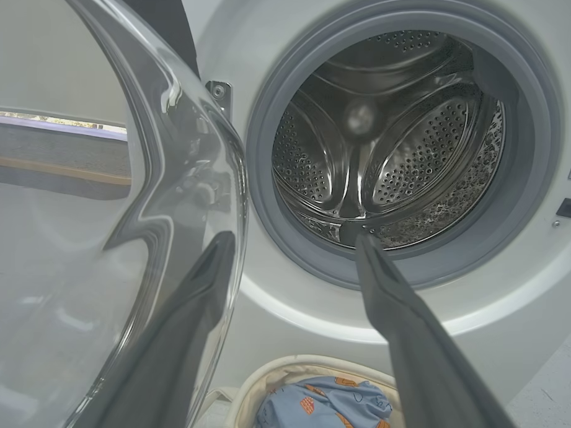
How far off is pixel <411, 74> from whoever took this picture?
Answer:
58.8 cm
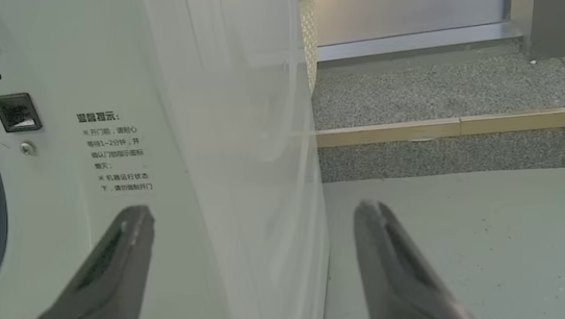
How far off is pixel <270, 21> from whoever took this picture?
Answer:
46.1 cm
